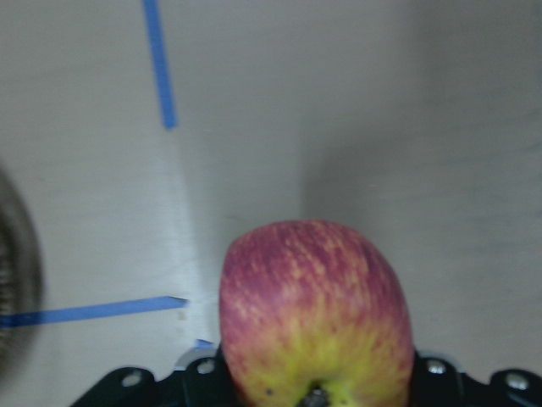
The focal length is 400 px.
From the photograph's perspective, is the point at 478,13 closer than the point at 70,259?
Yes

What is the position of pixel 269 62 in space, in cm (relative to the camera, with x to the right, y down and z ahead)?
(-0.6, -9.2, 25.8)

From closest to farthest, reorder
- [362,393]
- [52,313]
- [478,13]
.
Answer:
[362,393], [478,13], [52,313]

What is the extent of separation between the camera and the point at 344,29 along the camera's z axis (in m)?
0.250

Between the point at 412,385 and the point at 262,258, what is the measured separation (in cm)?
5.4

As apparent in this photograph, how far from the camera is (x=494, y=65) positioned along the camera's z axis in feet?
0.813

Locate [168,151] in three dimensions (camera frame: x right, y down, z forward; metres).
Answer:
(-0.076, -0.036, 0.274)

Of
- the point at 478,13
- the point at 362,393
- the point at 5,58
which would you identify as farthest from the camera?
the point at 5,58

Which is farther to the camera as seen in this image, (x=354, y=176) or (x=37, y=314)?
(x=37, y=314)

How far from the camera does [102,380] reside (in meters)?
0.106

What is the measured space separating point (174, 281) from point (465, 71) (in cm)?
24.3

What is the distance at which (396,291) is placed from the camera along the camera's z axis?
117mm

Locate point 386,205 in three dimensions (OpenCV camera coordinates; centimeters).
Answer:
(7.4, 0.2, 26.9)

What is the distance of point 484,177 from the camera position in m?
0.261

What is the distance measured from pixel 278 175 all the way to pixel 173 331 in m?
0.142

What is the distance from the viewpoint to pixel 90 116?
273 mm

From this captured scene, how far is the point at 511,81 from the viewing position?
24.9cm

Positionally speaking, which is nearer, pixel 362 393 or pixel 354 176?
pixel 362 393

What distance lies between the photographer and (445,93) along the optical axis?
0.253 meters

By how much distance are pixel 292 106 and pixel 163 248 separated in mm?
136

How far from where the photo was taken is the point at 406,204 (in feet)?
0.880

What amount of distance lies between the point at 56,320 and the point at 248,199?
0.571 ft

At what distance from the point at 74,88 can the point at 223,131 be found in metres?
0.107
